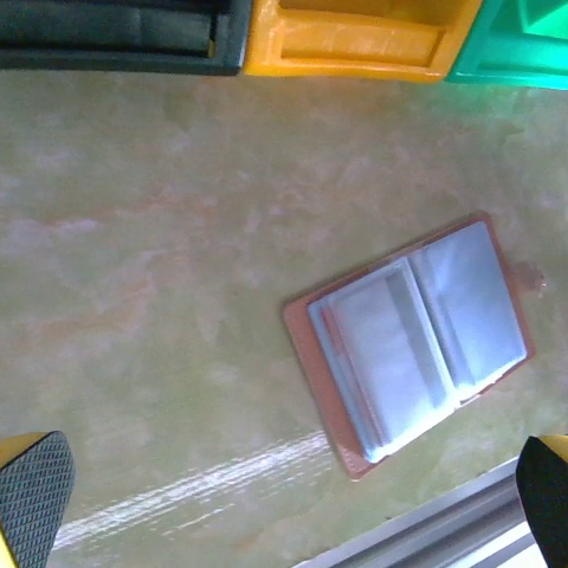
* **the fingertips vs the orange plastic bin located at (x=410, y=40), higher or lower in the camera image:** lower
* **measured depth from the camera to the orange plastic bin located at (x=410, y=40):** 23.5cm
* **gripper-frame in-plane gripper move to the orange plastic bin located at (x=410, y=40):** 5.6cm right, then 6.6cm up
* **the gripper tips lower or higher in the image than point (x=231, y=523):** higher
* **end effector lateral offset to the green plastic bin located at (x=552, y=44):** 15.1cm right
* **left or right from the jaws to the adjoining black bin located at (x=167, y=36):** left
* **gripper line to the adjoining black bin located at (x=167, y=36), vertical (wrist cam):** 6.9cm up
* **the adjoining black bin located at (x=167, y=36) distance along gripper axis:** 14.5cm
